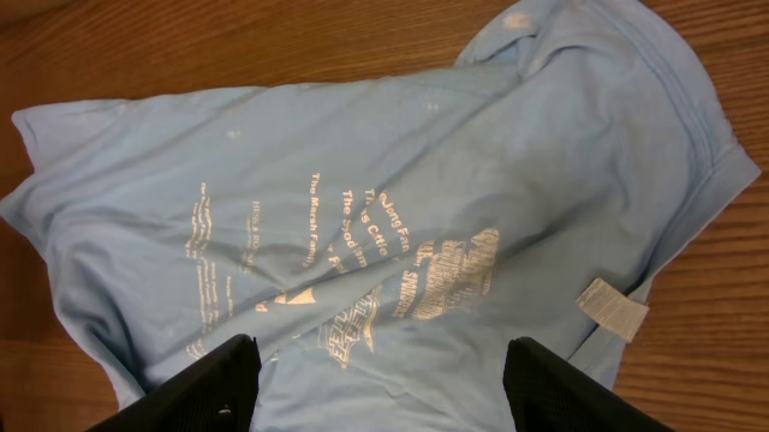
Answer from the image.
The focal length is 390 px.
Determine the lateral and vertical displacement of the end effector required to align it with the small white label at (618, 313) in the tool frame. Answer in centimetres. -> 16.3 cm to the right / 10.2 cm down
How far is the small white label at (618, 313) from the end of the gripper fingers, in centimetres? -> 24.0 cm
